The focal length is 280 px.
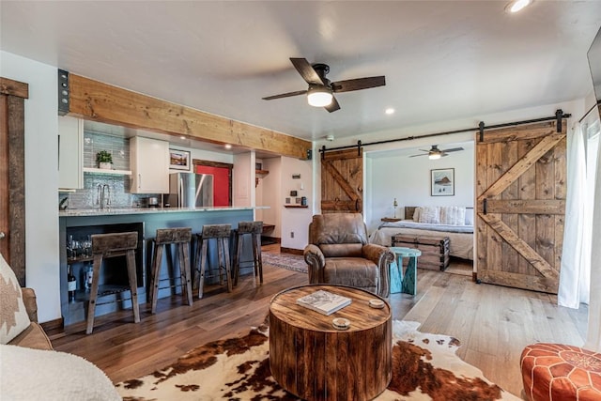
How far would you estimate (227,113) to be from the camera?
12.9ft

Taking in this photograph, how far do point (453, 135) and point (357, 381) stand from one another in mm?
4003

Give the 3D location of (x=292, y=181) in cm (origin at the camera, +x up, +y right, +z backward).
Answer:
(42, -18, -623)

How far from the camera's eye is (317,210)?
5.91 m

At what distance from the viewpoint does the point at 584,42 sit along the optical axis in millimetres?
2143

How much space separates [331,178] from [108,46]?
4161mm

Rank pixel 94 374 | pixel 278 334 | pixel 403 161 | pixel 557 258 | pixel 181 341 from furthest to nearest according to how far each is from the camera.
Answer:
pixel 403 161, pixel 557 258, pixel 181 341, pixel 278 334, pixel 94 374

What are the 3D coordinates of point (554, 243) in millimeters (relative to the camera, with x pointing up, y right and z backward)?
(-559, 3287, -3580)

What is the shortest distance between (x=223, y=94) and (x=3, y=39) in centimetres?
178

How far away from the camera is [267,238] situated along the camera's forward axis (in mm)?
7902

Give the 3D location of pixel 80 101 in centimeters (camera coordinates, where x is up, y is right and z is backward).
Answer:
(98, -218, -274)

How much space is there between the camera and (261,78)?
2807 mm

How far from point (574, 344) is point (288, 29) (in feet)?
11.2

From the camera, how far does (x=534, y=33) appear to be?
6.65 ft

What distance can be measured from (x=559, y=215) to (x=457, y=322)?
86.7 inches

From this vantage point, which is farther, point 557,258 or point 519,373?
point 557,258

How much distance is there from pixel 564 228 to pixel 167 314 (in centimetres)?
462

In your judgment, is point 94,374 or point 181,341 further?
point 181,341

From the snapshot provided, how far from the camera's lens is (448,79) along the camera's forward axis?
283 centimetres

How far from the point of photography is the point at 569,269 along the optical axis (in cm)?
320

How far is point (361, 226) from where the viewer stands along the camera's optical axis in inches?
148

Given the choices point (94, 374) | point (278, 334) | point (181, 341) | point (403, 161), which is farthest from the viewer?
point (403, 161)

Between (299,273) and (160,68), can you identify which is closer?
(160,68)
